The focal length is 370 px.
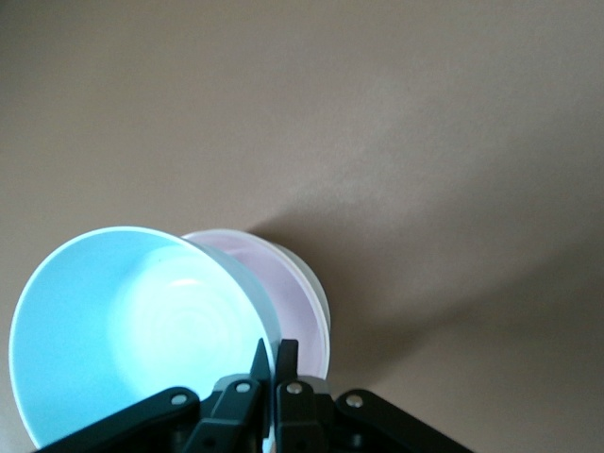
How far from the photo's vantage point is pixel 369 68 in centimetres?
21.0

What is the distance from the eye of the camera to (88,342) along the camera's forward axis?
0.168m

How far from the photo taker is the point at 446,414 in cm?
20.7

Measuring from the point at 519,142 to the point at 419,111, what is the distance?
5.4 centimetres

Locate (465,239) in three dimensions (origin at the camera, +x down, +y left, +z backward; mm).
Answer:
(6, -88, -199)

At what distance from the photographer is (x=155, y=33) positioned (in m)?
0.254

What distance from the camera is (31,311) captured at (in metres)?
0.150

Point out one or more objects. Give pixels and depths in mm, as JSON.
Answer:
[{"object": "white bowl", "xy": [323, 303], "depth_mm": 220}, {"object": "pink bowl", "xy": [282, 275], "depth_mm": 225}]

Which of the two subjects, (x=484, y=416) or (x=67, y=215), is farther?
(x=67, y=215)

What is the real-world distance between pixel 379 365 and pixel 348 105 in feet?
0.511

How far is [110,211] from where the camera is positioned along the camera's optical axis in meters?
0.276

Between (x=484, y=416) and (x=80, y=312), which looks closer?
(x=80, y=312)

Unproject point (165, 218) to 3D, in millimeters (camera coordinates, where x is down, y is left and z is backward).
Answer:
(-7, 99, -260)

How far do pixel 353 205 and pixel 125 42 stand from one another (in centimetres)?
20.5

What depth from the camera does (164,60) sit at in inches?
9.96

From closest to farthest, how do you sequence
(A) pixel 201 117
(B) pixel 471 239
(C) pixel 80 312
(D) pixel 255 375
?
1. (D) pixel 255 375
2. (C) pixel 80 312
3. (B) pixel 471 239
4. (A) pixel 201 117

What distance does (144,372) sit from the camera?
18.0 cm

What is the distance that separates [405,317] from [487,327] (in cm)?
4.4
